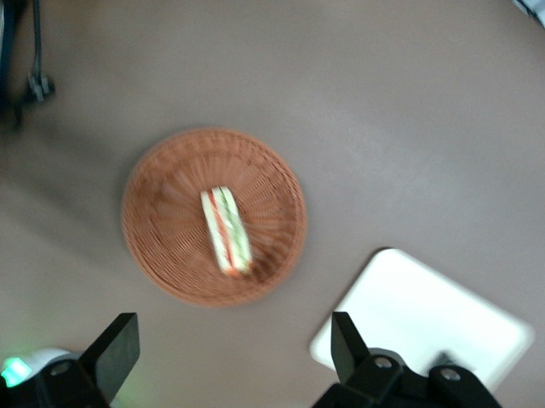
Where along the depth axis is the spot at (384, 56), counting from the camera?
Roughly 21.3 inches.
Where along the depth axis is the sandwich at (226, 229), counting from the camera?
Roughly 19.6 inches.
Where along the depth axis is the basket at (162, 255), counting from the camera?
Roughly 22.3 inches.
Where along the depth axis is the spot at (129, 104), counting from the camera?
Roughly 21.2 inches.
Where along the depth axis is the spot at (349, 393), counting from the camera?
Roughly 3.3 inches.
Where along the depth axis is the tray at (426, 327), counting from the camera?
Roughly 25.5 inches.
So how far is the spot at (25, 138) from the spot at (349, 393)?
Roughly 25.6 inches.
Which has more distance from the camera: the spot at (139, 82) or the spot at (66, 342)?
The spot at (66, 342).
